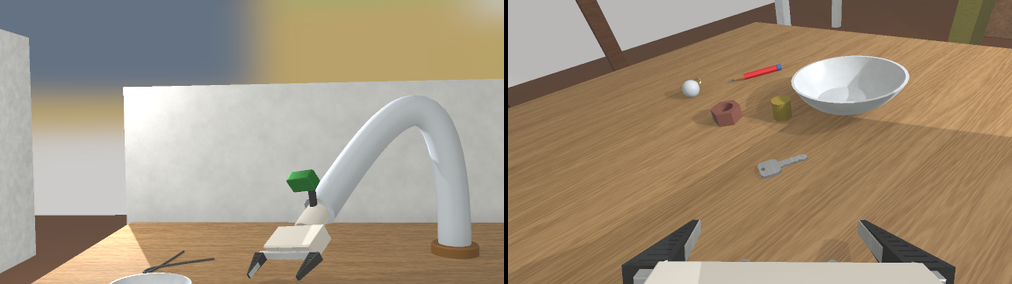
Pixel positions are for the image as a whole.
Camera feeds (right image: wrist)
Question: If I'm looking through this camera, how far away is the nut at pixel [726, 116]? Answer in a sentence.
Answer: Looking through the camera, the nut at pixel [726, 116] is about 28.8 cm away.

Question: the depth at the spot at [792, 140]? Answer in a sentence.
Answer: In camera coordinates, the spot at [792, 140] has a depth of 25.2 cm.

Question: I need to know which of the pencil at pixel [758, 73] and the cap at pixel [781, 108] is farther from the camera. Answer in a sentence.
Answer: Of the pencil at pixel [758, 73] and the cap at pixel [781, 108], the more remote from the camera is the pencil.

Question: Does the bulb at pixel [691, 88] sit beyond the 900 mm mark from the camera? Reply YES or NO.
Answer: NO

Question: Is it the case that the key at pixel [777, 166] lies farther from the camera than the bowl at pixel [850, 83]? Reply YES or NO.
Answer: NO

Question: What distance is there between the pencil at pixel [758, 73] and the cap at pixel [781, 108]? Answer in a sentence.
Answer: The straight-line distance between the pencil at pixel [758, 73] and the cap at pixel [781, 108] is 14.6 cm.

